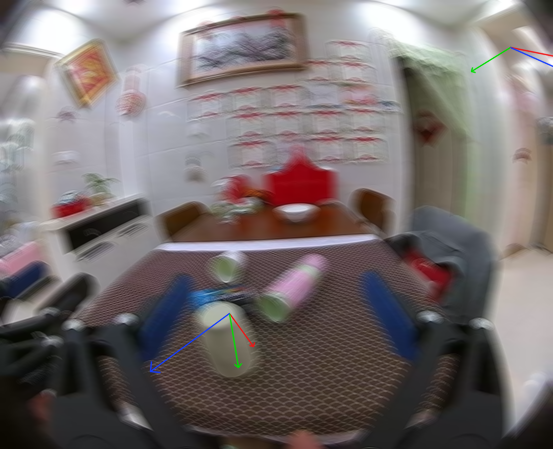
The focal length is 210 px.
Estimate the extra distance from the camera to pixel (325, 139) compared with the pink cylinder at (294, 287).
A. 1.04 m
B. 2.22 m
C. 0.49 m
A.
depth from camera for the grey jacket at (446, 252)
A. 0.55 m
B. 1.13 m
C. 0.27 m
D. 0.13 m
A.
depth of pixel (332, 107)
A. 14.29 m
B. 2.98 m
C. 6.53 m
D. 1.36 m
D.
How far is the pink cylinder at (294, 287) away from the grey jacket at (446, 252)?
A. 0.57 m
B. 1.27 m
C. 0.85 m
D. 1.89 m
A.
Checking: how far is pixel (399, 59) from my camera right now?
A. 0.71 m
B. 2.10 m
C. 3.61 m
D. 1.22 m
D.
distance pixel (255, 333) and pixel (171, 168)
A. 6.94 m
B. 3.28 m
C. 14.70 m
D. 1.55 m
D.
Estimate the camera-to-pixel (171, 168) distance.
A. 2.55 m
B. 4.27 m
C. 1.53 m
C.
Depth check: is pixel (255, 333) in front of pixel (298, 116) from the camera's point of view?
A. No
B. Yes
B.
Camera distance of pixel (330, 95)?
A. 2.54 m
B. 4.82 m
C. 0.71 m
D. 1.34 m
D.
